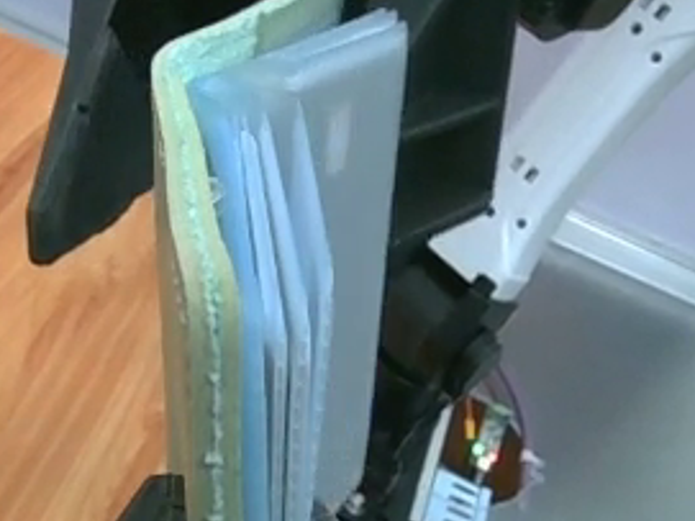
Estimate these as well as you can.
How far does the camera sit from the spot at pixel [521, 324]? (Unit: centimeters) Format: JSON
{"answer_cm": 86.0}
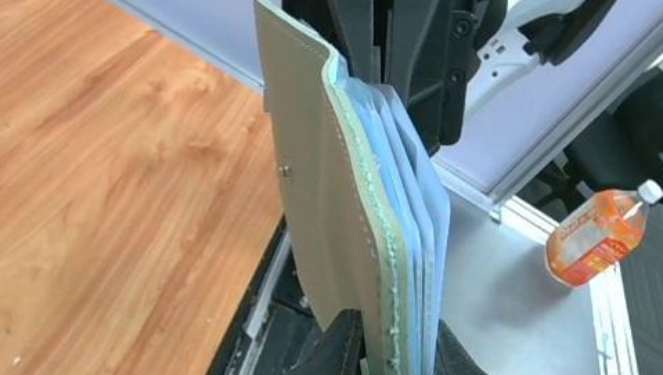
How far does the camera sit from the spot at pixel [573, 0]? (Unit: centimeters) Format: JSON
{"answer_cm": 48.5}
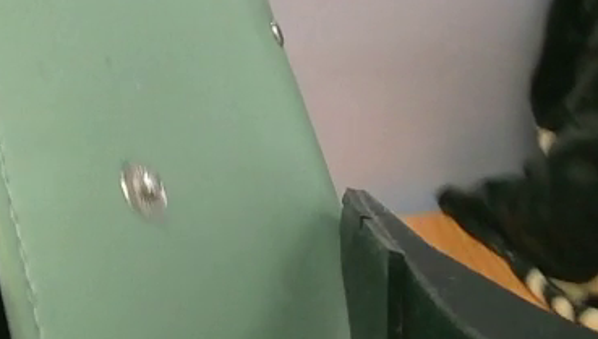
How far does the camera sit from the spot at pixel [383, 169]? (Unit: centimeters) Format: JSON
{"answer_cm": 78.3}
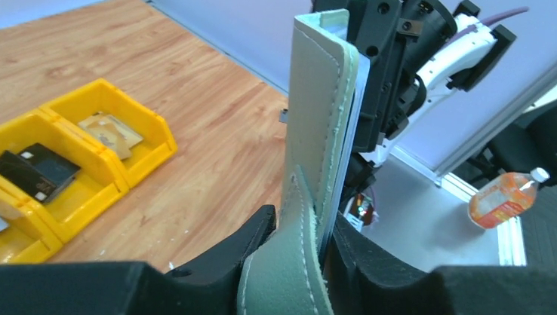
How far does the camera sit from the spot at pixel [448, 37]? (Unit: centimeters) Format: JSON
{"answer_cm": 27.8}
